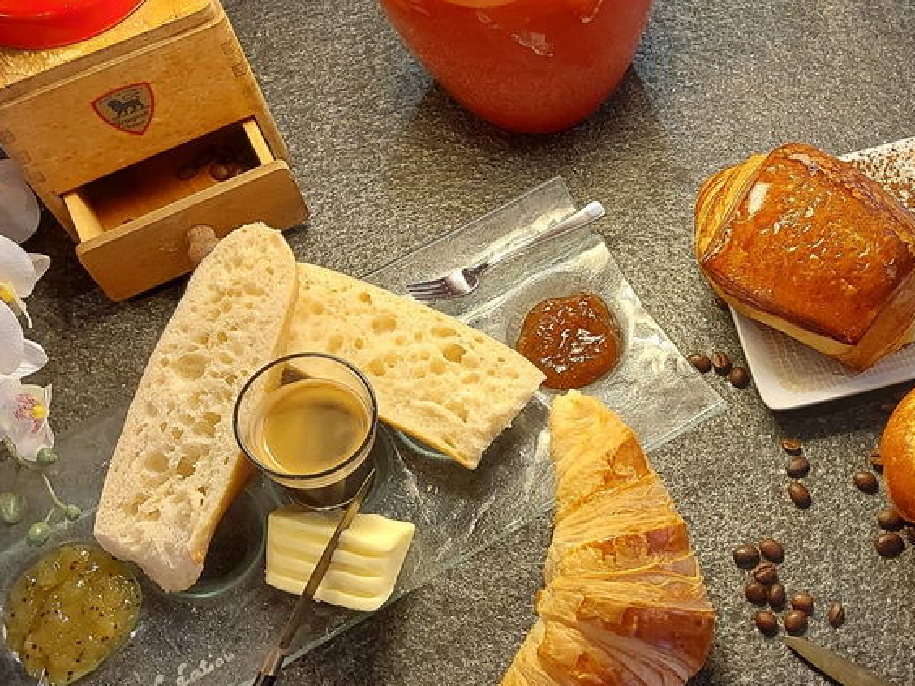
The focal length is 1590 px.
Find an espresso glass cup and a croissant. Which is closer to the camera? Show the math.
Espresso glass cup: pixel (309, 427), depth: about 61.1 cm
Croissant: pixel (592, 621), depth: about 55.4 cm
Depths: 55.4 < 61.1
Answer: croissant
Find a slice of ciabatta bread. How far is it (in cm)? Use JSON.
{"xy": [195, 409], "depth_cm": 61.6}
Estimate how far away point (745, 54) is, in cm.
74.3
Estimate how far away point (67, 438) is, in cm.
64.4
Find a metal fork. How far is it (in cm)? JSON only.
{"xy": [476, 271], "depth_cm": 67.1}
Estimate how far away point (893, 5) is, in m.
0.756
